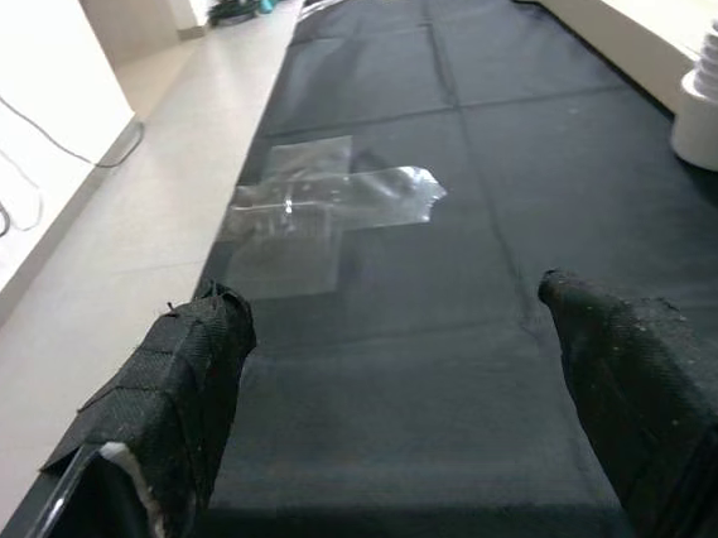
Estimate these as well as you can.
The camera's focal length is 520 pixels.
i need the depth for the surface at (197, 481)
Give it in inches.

3.0 in.

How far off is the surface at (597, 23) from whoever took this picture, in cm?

39.0 cm.

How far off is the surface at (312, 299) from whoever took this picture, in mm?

240 mm.

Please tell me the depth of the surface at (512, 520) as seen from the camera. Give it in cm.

15.6 cm.

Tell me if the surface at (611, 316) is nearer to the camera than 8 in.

Yes.

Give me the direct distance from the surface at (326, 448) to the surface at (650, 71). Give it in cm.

31.3 cm.

